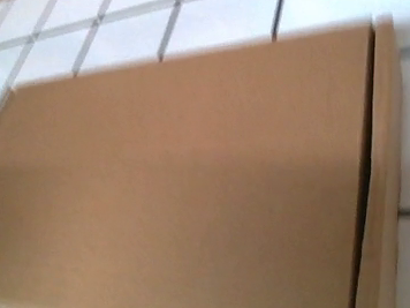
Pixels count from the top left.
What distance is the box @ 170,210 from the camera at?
I'd estimate 21.9 centimetres.
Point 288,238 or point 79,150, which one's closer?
Closer: point 288,238
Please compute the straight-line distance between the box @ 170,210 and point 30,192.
Approximately 10.7 centimetres.
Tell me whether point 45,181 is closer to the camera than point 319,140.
Nope.
